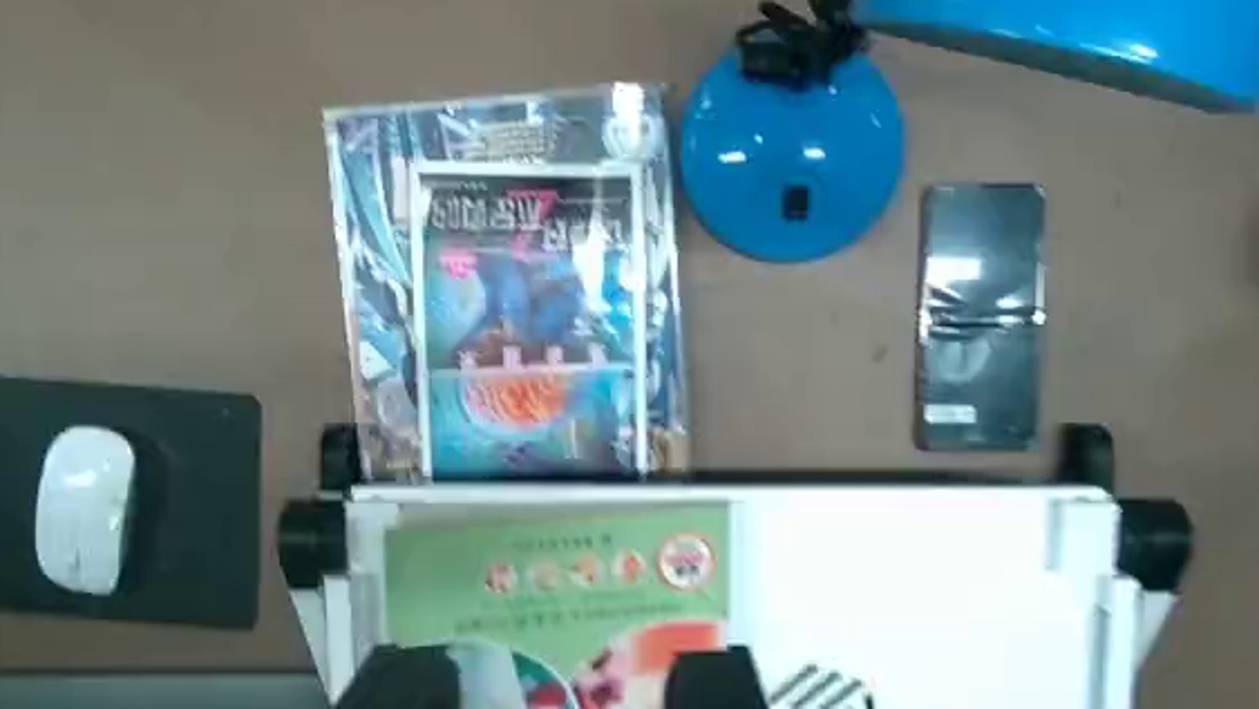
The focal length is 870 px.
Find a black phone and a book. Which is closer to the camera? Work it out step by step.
Black phone: pixel (980, 258), depth ≈ 53.9 cm
Book: pixel (562, 616), depth ≈ 44.3 cm
Compare the depths: 44.3 < 53.9
Closer to the camera: book
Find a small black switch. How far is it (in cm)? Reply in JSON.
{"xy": [797, 193], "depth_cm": 51.0}
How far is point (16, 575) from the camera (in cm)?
58.5
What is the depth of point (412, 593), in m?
0.433
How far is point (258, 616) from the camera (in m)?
0.584
